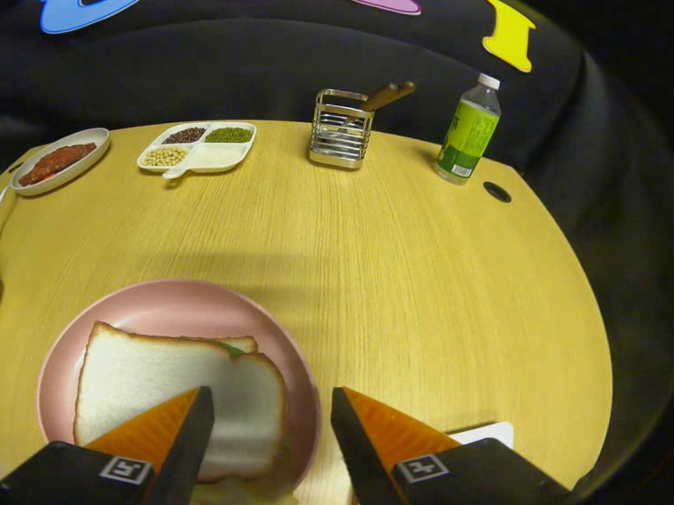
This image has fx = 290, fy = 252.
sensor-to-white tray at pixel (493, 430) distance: 6.6 in
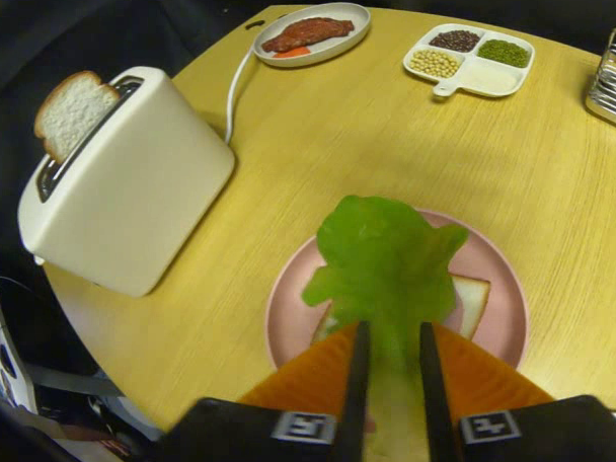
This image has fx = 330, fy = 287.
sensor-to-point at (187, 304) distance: 12.9 in
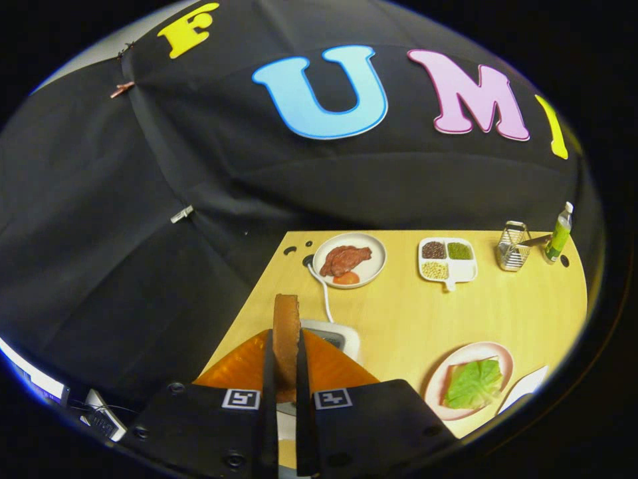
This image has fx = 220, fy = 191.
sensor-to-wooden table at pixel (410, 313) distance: 17.0 in
